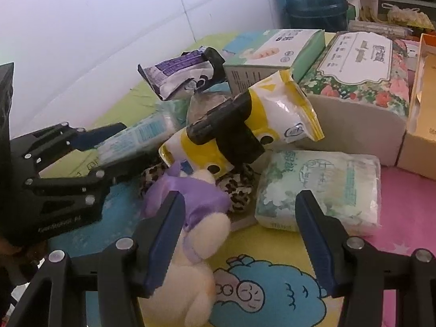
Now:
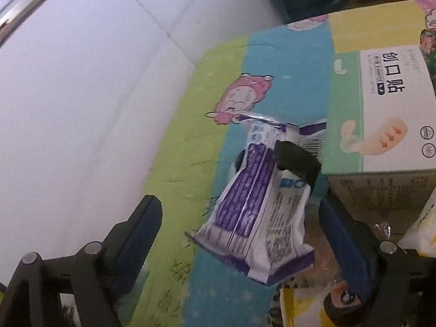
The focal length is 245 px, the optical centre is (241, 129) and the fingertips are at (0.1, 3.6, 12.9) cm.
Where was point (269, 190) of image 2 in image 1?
[192, 67]
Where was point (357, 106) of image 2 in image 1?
[259, 44]
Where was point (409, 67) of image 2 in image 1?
[303, 34]
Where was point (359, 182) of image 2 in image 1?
[241, 75]
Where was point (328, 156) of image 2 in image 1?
[230, 59]
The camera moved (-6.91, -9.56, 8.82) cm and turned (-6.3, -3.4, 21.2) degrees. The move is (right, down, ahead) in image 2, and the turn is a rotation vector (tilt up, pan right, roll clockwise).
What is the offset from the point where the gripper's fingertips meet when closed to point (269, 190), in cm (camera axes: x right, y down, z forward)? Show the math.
In image 1: (192, 67)
Lens distortion: small
Without the rotation = (192, 67) rotated by (6.3, 3.4, -21.2) degrees = (181, 59)
Disparity in y = 59 − 190 = -131 px
Pixels from centre = 59 − 129 = -70 px
Depth = (focal length × move down − pixels from centre × move ahead) / disparity = (245 × (-9.56) − (-70) × 8.82) / (-131) = (-2342.2 − (-617.4)) / (-131) = -1724.8 / (-131) = 13.2 cm
Right of the camera = (x − centre x) × depth / focal length = (269 − 241) × 13.2 / 245 = 1.5 cm
Down from the camera = (y − centre y) × depth / focal length = (190 − 129) × 13.2 / 245 = 3.3 cm
From the fingertips = (right, down, depth) − fingertips = (1.5, 3.3, 13.2) − (0.1, 3.6, 12.9) = (1.4, -0.3, 0.3) cm
Between the fingers? yes
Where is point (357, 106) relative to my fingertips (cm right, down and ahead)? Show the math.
In image 1: (259, 44)
Lens distortion: too large to triangulate
Depth by eye ≈ 12.4 cm
Right of the camera ≈ 6.4 cm
Down from the camera ≈ -1.3 cm
From the fingertips = (right, down, depth) − fingertips = (6.4, -1.3, 12.4) − (0.1, 3.6, 12.9) = (6.3, -4.9, -0.5) cm
Between the fingers? no
